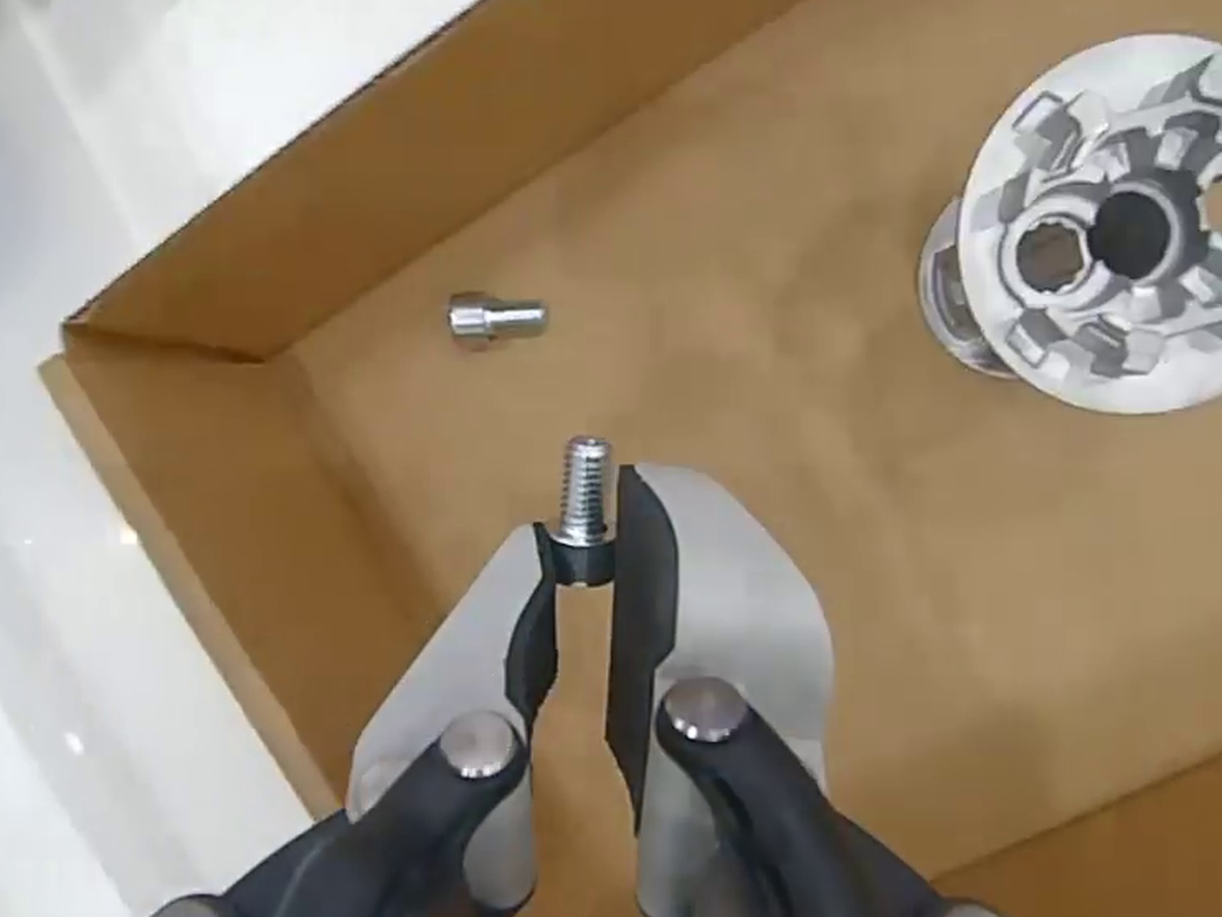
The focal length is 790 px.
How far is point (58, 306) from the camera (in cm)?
21.1
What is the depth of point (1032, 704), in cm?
19.1
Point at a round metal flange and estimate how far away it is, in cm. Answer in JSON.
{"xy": [1090, 263], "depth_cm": 12.5}
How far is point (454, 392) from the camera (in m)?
0.198
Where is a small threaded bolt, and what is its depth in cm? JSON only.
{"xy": [583, 499], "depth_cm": 12.4}
